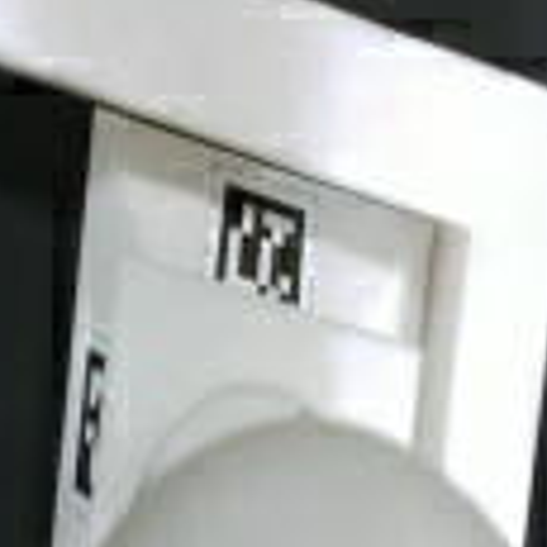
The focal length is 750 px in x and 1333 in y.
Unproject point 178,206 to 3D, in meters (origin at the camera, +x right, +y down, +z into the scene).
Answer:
(-0.022, -0.009, 0.174)

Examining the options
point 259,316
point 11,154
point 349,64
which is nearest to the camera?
point 259,316

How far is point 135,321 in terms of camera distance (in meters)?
0.128

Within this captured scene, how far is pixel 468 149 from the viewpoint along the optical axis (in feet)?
0.540

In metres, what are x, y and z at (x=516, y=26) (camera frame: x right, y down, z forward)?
(0.062, -0.035, 0.195)

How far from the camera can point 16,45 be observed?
15.7 centimetres

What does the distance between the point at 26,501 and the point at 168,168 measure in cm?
6.3

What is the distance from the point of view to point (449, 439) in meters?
0.166

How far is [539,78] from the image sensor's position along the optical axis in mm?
196

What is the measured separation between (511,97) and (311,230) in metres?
0.047

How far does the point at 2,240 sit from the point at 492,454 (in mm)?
122

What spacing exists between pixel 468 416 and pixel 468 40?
0.059 m

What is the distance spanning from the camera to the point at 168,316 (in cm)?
12.9

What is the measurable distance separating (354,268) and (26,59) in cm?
7.8

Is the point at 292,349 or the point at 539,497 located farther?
the point at 539,497

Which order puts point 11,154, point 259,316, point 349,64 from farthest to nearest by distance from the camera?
1. point 11,154
2. point 349,64
3. point 259,316

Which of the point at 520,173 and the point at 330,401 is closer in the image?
the point at 330,401

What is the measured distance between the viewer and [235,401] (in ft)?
0.424

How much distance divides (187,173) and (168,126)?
14 mm

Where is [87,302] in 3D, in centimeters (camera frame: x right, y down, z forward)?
(-4.4, 0.4, 17.7)

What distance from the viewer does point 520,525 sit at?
6.59 inches

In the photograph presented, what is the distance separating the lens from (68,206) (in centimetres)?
18.9

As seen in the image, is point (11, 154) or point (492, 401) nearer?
point (492, 401)
